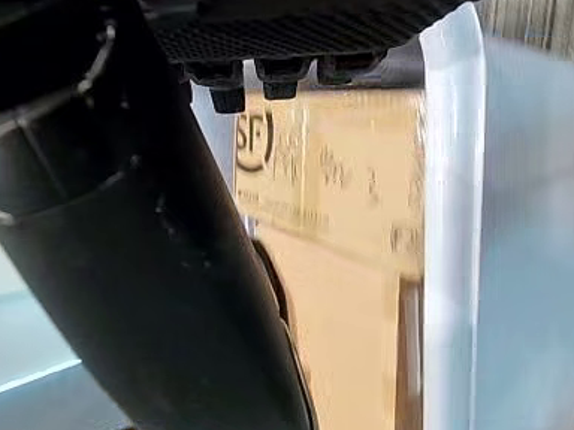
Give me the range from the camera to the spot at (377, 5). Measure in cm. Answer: 7.0
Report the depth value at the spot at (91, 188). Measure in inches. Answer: 2.2
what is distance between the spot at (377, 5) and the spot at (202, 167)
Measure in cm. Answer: 3.6
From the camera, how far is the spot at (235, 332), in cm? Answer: 7.0
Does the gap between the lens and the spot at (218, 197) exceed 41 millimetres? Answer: yes
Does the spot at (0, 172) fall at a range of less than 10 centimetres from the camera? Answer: yes
